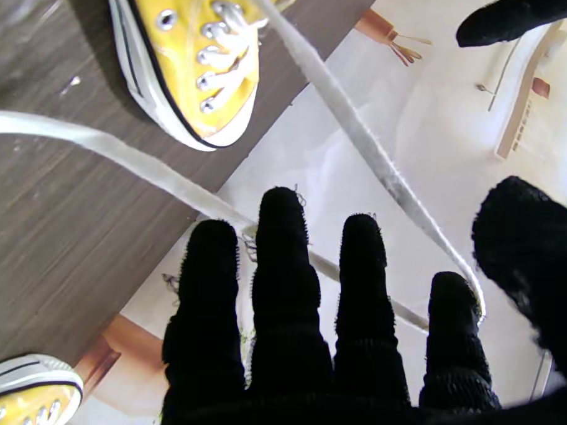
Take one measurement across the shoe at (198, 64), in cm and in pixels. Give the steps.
Actual span ≈ 6.9 cm
Opposite edges: (120, 64), (258, 64)
Apparent span = 258 − 120 = 138 px
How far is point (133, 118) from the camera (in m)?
0.211
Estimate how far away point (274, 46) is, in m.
0.343
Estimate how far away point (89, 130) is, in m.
0.177
